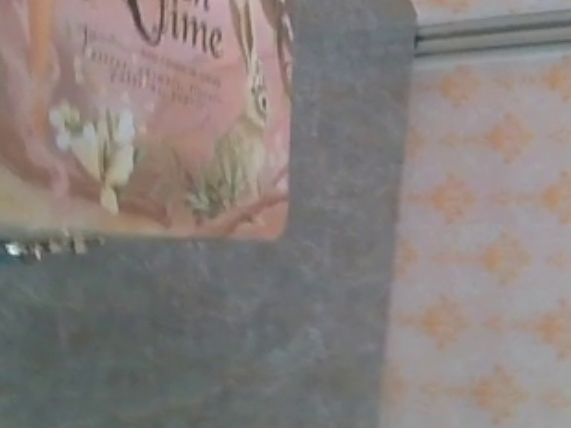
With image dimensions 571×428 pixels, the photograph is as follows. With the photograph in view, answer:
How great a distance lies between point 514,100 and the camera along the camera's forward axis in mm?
823

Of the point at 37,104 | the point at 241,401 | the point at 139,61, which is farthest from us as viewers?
the point at 241,401

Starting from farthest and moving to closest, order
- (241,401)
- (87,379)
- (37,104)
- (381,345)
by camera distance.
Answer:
(381,345)
(241,401)
(87,379)
(37,104)

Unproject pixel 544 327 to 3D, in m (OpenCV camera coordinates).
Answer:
(0.264, 0.116, 0.732)

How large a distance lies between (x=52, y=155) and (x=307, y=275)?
365 millimetres

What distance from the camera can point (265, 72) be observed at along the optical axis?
0.30 m

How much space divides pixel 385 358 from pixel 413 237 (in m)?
0.17

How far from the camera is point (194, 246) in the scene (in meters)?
0.41

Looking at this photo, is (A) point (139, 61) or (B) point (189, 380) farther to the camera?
(B) point (189, 380)

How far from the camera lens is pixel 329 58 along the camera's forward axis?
588mm

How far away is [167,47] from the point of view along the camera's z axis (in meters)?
0.25

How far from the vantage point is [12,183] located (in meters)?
0.19

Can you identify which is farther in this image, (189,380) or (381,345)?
(381,345)

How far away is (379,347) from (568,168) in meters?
0.29

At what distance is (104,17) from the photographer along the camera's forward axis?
21.8cm

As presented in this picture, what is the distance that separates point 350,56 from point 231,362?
0.30 m

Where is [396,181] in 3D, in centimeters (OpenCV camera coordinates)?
(11.5, -3.4, 74.5)

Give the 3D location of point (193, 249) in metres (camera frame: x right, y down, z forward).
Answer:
(-0.051, 0.020, 0.412)

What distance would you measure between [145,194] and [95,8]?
2.32 inches

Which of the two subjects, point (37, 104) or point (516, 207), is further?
point (516, 207)

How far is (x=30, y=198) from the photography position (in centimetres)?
19.2

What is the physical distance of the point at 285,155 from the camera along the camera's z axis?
322 mm

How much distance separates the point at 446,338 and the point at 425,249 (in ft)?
0.34
